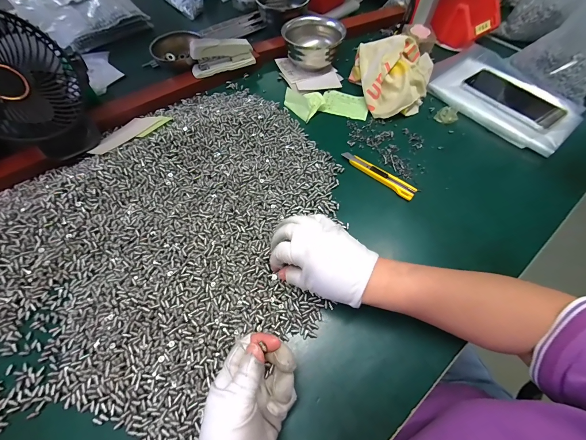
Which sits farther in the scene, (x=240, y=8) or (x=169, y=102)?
(x=240, y=8)

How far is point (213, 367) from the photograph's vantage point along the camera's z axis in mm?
276

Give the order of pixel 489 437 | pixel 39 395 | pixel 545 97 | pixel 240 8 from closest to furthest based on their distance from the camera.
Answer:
pixel 489 437
pixel 39 395
pixel 545 97
pixel 240 8

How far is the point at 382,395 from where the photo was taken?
0.886 ft

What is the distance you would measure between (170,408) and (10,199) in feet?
1.313

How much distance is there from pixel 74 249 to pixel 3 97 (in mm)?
197

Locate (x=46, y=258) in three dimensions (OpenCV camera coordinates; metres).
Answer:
(-0.319, 0.050, 0.336)

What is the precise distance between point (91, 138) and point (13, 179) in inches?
5.25

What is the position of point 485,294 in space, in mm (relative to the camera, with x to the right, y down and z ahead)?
(197, 76, 265)

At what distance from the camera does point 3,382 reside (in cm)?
28.1

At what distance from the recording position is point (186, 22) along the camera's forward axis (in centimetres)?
67.7

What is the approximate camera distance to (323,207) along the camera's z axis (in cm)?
38.7

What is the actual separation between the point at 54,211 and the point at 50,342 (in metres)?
0.165

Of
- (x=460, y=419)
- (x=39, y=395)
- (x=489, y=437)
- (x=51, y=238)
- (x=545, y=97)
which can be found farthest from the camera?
(x=545, y=97)

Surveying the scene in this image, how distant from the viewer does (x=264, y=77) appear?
1.805 feet

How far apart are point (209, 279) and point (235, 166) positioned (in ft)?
0.591

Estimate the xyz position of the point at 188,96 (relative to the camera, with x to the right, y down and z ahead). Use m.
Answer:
(-0.208, -0.246, 0.516)

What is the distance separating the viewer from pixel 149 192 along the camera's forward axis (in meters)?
0.384

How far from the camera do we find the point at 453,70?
0.531 meters

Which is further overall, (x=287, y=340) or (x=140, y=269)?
(x=140, y=269)

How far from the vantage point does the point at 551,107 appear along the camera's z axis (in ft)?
1.558

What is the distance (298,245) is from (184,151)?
0.264m

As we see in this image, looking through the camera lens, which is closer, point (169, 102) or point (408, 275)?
point (408, 275)
